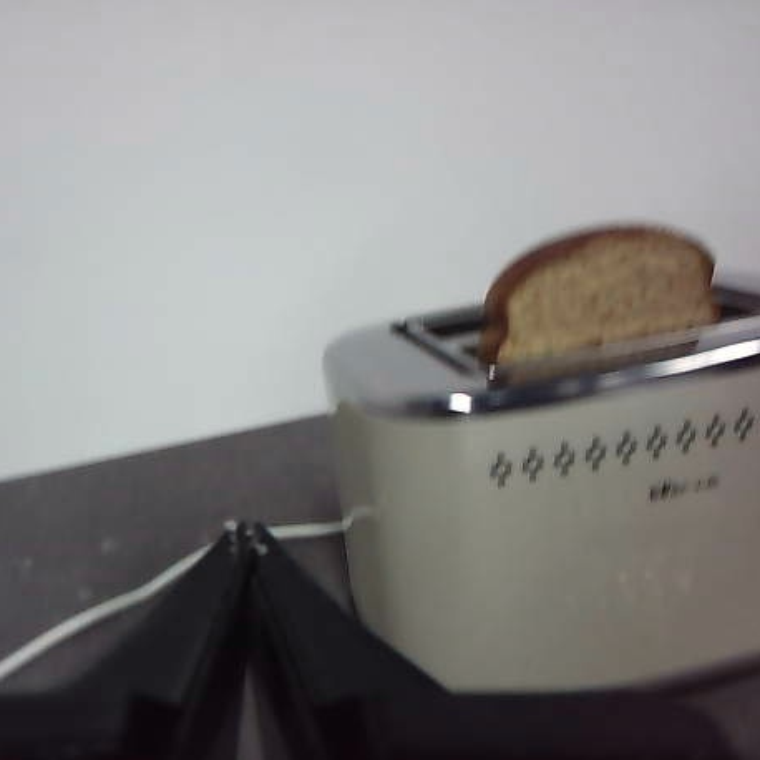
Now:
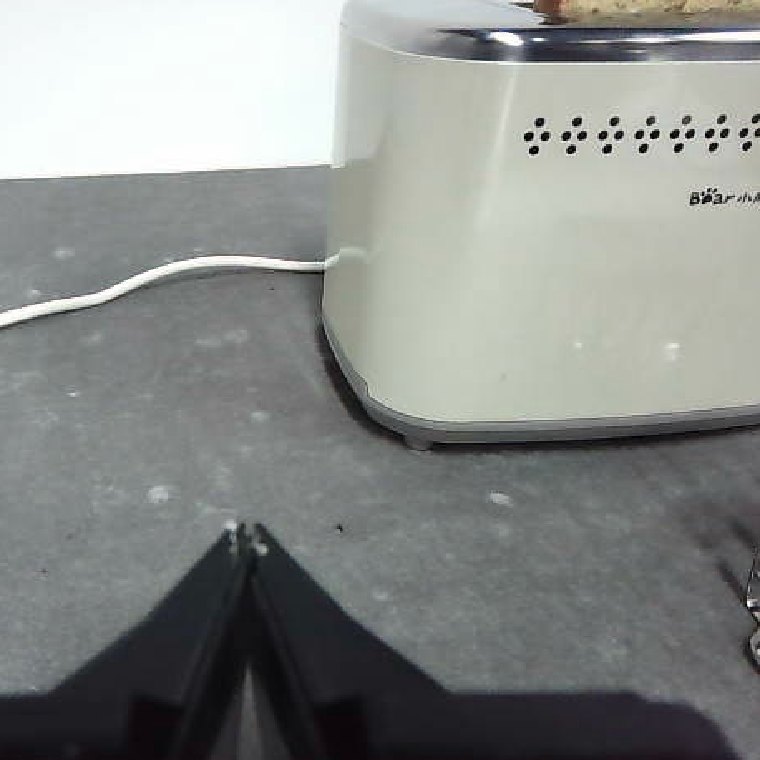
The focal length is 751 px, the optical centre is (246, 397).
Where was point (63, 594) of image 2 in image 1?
out of view
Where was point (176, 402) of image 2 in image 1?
hidden
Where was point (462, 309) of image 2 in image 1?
[473, 609]
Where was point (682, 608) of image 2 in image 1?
out of view
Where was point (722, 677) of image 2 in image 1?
out of view
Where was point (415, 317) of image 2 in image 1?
[433, 618]
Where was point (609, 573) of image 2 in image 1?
out of view
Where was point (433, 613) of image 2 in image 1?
out of view
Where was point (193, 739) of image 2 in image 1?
on the gripper
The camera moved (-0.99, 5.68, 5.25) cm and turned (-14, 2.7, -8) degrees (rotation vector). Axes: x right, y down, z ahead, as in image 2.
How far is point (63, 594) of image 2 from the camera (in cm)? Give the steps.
Match in image 1: out of view, so can't triangulate
Estimated depth ≈ 27.6 cm
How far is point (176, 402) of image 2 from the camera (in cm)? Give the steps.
Match in image 1: hidden, so can't triangulate
Estimated depth ≈ 38.3 cm
